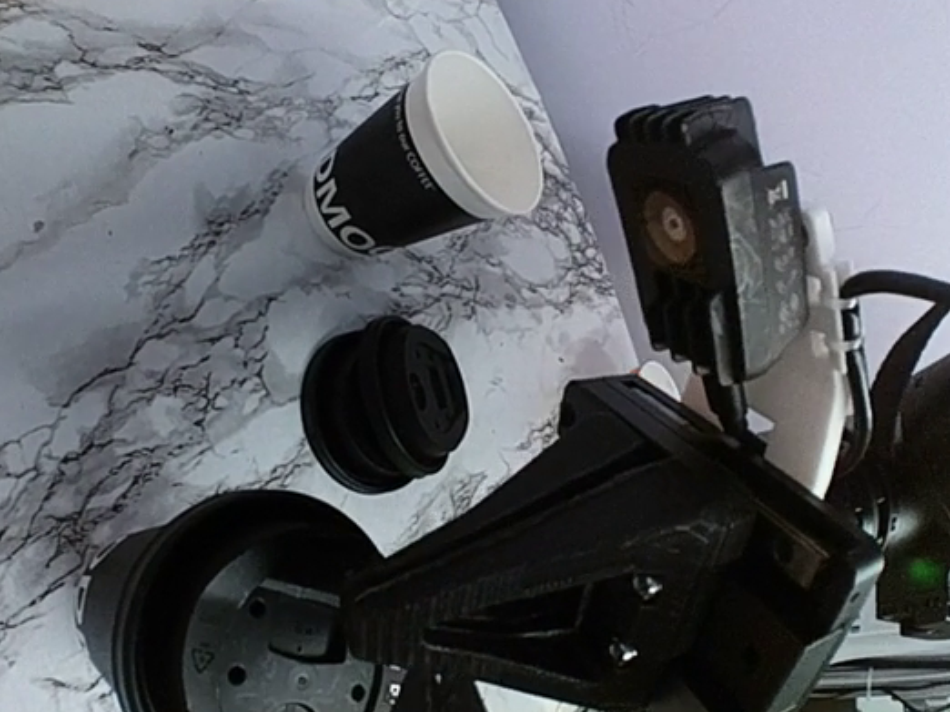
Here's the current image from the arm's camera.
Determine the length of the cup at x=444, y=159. 12.2 centimeters.
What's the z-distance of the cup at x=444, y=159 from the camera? Maybe 25.7 centimeters.
